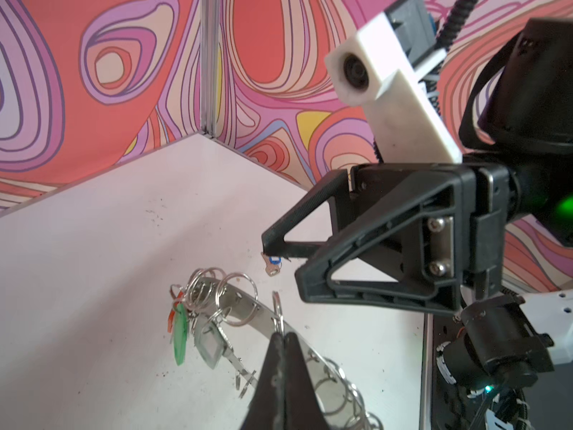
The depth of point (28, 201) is 44.5 centimetres.
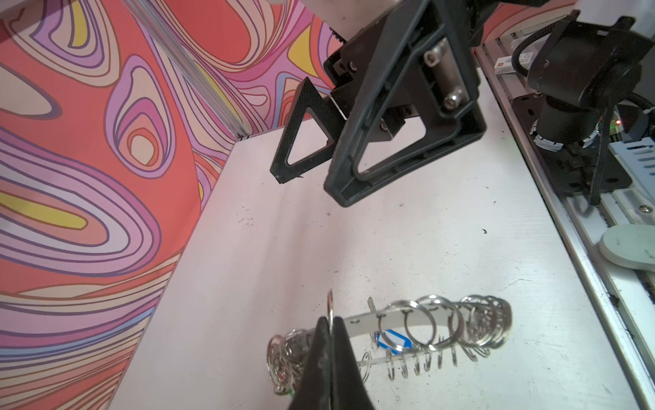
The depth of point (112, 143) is 49.5 centimetres.
